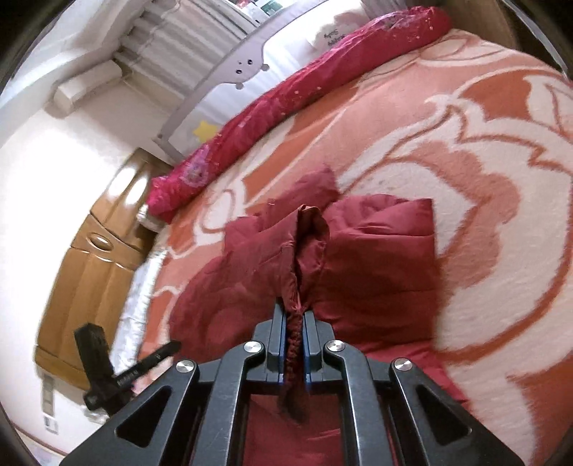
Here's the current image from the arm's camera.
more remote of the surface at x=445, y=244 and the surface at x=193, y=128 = the surface at x=193, y=128
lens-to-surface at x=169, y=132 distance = 137 centimetres
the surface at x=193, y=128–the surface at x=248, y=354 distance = 173 centimetres
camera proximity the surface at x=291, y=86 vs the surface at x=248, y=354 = the surface at x=248, y=354
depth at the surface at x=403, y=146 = 30 centimetres
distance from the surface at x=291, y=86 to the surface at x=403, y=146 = 59 centimetres
